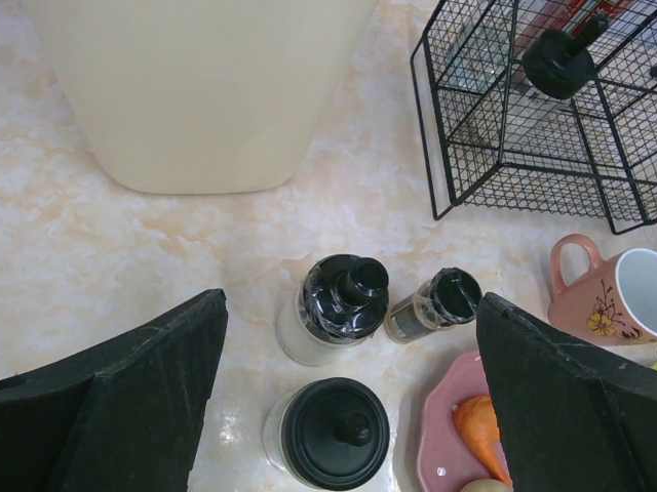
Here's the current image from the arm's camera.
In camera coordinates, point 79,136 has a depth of 39.9 cm.
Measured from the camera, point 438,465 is 36.0 cm away.
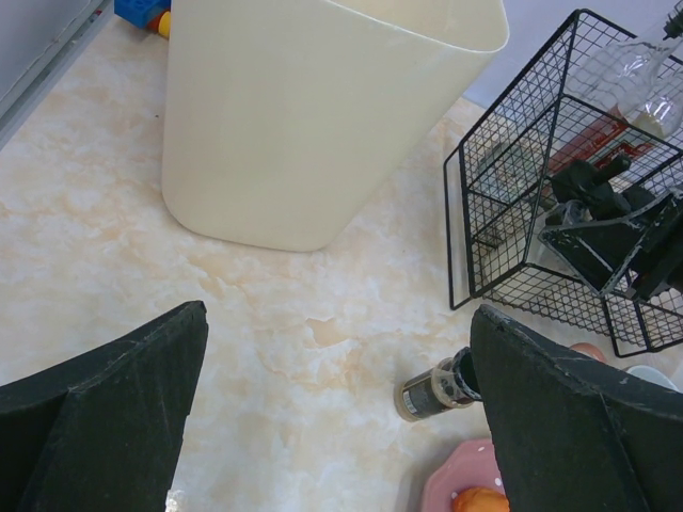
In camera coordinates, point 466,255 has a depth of 56.0 cm.
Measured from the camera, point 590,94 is 44.8 cm away.
